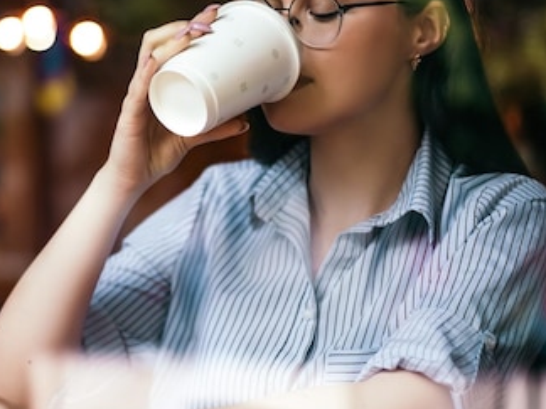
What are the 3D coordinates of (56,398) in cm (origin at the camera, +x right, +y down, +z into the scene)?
(-22, 20, 143)

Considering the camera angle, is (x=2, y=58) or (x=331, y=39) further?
(x=2, y=58)

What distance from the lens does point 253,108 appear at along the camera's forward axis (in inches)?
48.9

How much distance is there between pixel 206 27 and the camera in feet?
4.10

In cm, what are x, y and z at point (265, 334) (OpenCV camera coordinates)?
(-1, 13, 141)

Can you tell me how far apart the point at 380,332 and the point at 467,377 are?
0.10 m

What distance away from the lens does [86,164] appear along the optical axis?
160 centimetres

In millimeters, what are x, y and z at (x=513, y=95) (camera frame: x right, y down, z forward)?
(299, -137, 1743)

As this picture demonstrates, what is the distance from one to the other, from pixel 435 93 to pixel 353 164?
107 millimetres

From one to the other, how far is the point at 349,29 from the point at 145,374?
1.43 ft

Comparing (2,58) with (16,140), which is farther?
(16,140)

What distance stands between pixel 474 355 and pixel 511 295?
7cm

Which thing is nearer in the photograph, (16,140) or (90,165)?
(90,165)

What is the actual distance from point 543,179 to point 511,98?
25cm

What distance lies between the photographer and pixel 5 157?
12.4ft

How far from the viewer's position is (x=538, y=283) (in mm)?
1362

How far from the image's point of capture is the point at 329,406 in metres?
1.36

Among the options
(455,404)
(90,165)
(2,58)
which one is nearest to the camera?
(455,404)

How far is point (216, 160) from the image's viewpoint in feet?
4.58

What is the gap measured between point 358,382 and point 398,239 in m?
0.14

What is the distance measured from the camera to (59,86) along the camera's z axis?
6.69 ft

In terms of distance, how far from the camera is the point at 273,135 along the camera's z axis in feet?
4.40

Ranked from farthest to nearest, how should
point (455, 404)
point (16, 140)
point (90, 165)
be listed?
1. point (16, 140)
2. point (90, 165)
3. point (455, 404)
